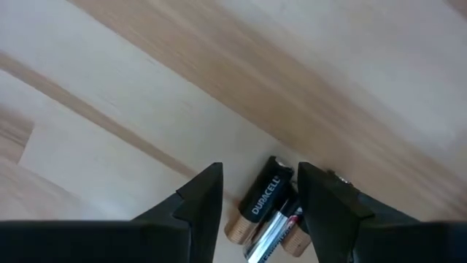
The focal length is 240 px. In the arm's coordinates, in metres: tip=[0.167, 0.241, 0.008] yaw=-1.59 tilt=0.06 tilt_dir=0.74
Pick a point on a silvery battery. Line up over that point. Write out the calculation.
Silvery battery: at (271, 233)
Going straight down, the gripper lands at: (257, 158)
Gap right in the picture: about 0.009 m
Gap up in the picture: about -0.040 m
Picture right, in the arm's axes = (cos(yaw), sin(yaw)) = (cos(-1.59), sin(-1.59)) = (-0.019, -1.000)
Picture up, in the arm's axes = (-sin(yaw), cos(yaw)) = (1.000, -0.019)
Move = gap right * picture right + gap up * picture up = 0.009 * (-0.019, -1.000) + (-0.040) * (1.000, -0.019) = (-0.040, -0.008) m
New position = tip + move = (0.167, 0.241) + (-0.040, -0.008) = (0.127, 0.233) m
Length of the move = sqrt((-0.040)^2 + (-0.008)^2) = 0.041 m
Lined up already (within 0.02 m)? 0.041 >= 0.02, so no
